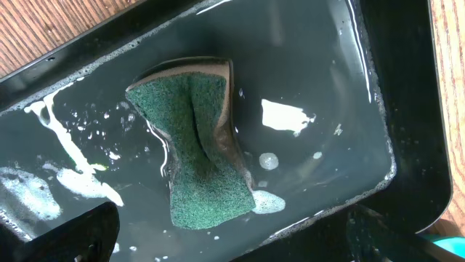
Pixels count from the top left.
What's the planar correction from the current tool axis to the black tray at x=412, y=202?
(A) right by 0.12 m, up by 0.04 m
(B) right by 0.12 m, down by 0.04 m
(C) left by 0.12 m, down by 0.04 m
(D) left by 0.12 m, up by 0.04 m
B
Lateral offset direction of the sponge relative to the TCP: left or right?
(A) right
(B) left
B
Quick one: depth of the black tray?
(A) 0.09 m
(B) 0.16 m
B
